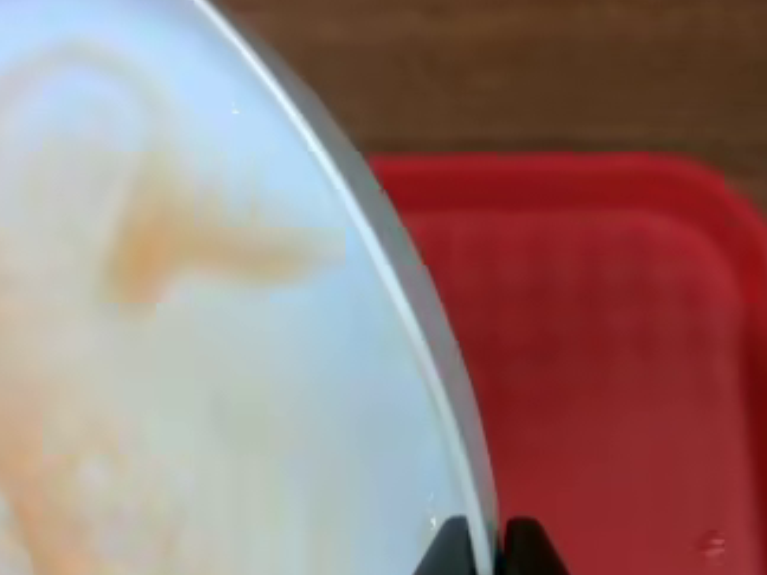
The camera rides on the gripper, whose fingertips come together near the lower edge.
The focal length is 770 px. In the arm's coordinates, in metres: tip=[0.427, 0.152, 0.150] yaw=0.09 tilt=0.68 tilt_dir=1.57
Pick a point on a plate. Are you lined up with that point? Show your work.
Plate: at (114, 453)
Spot straight below the gripper: (453, 499)
Offset right in the image ≈ -0.058 m
Offset up in the image ≈ 0.011 m
Image right, in the arm's axes = (cos(yaw), sin(yaw)) = (cos(0.09), sin(0.09)) = (0.996, 0.090)
Image up, in the arm's axes = (-sin(yaw), cos(yaw)) = (-0.090, 0.996)
Move = offset right · image right + offset up · image up = -0.058 · (0.996, 0.090) + 0.011 · (-0.090, 0.996) = (-0.059, 0.006) m
Target = tip + move = (0.427, 0.152) + (-0.059, 0.006) = (0.368, 0.158) m
Length of the move = √((-0.059)² + 0.006²) = 0.059 m
Lined up (within 0.02 m)? 0.059 ≥ 0.02, so no
